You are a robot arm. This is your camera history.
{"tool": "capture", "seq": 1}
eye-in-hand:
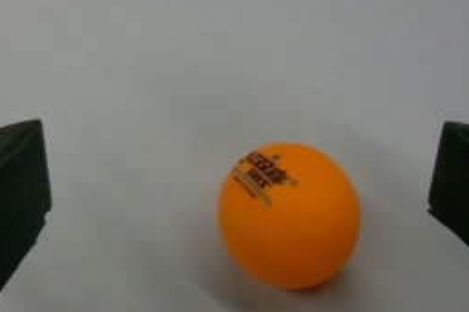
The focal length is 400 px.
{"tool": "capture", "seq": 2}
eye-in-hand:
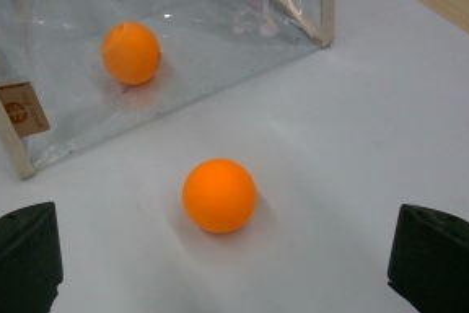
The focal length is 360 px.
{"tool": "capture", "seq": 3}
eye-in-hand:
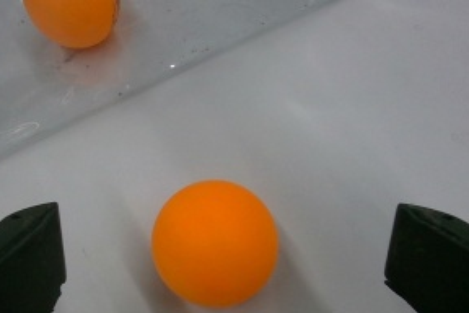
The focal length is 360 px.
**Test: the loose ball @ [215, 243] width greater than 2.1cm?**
yes

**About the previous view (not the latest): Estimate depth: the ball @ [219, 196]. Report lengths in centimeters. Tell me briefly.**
The ball @ [219, 196] is at a depth of 17.7cm.

